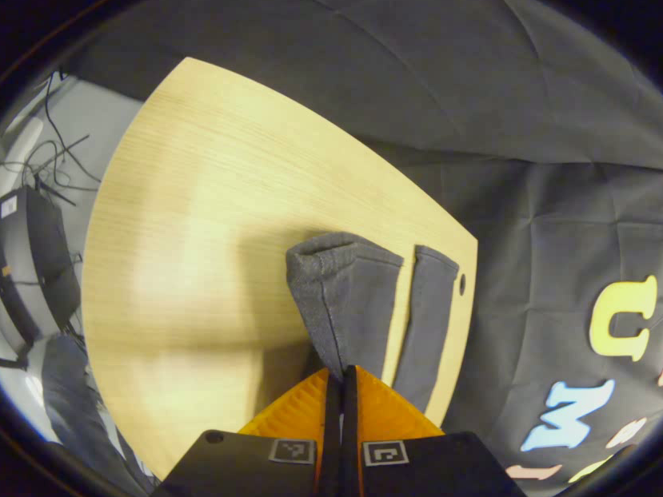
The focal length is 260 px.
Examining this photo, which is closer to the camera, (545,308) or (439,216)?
(439,216)

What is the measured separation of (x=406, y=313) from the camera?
1.218 ft

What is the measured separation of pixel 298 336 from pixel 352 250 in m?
0.110

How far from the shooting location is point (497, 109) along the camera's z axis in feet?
2.029

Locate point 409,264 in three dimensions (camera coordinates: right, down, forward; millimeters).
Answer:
(121, 27, 378)

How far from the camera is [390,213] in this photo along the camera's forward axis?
34.6 cm

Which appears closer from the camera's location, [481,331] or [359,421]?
[359,421]

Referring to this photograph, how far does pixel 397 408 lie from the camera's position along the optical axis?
0.089 metres

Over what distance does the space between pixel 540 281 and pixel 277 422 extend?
1031 mm

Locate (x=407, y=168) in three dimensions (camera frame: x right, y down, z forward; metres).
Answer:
(0.422, -0.516, 1.315)

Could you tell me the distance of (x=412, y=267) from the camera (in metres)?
0.385

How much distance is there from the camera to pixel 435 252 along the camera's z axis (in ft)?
1.400

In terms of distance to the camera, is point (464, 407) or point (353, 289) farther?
point (464, 407)

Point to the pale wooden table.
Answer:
(186, 232)

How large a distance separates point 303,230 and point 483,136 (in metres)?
0.996

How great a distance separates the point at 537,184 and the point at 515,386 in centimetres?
98.3

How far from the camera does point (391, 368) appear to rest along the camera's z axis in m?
0.343

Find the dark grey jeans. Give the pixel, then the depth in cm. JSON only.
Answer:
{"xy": [347, 304], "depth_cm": 24.9}

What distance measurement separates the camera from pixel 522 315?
708mm
